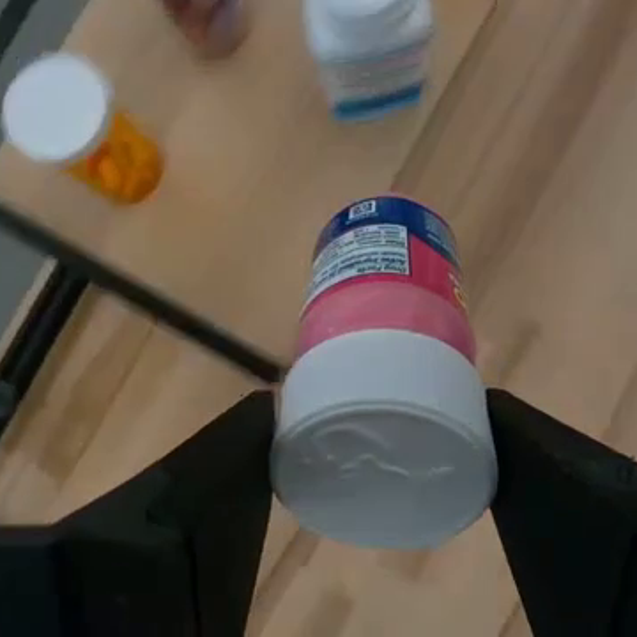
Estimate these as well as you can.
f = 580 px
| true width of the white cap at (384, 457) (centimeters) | 3.3 |
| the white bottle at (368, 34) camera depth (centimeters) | 21.4 |
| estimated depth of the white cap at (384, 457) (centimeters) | 8.9 |
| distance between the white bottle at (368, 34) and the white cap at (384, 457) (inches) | 7.1 |
